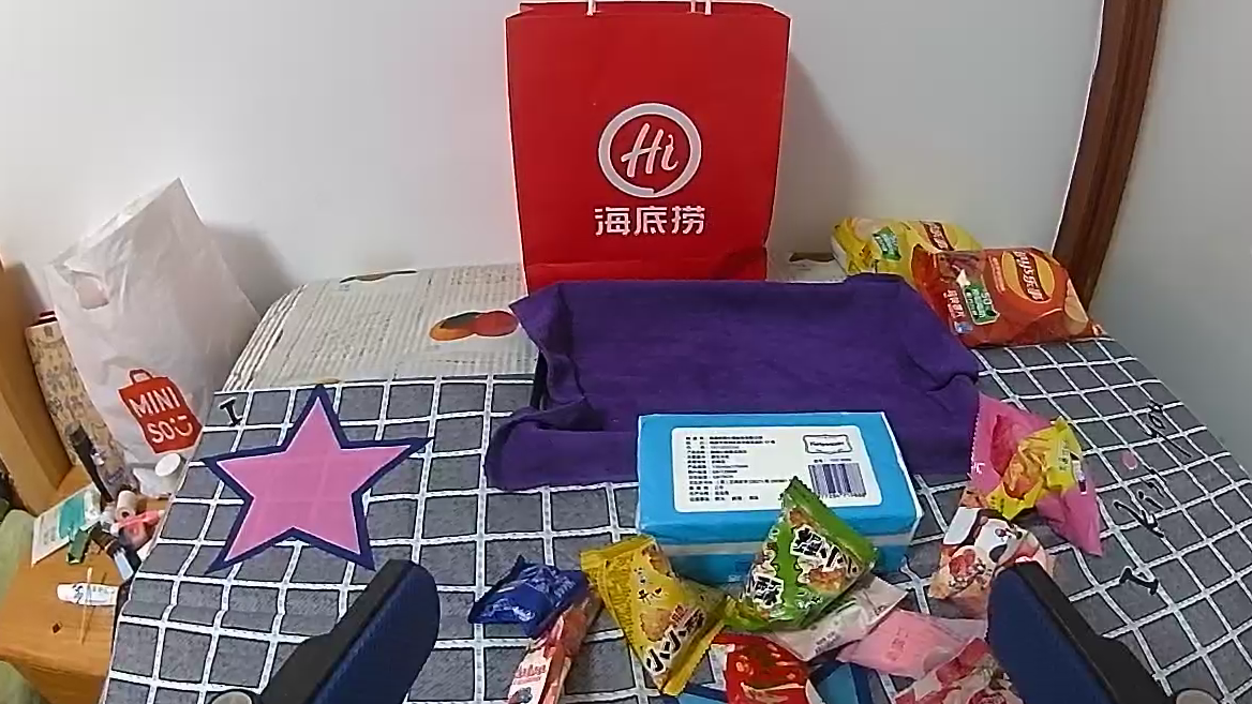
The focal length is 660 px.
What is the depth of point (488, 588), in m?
0.349
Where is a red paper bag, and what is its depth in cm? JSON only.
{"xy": [645, 146], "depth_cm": 51.2}
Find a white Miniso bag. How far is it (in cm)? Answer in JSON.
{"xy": [150, 319], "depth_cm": 44.6}
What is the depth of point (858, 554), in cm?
34.0
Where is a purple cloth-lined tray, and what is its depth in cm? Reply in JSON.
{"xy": [738, 341], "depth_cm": 56.3}
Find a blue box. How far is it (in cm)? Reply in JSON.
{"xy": [774, 480], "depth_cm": 35.8}
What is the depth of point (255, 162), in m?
0.534
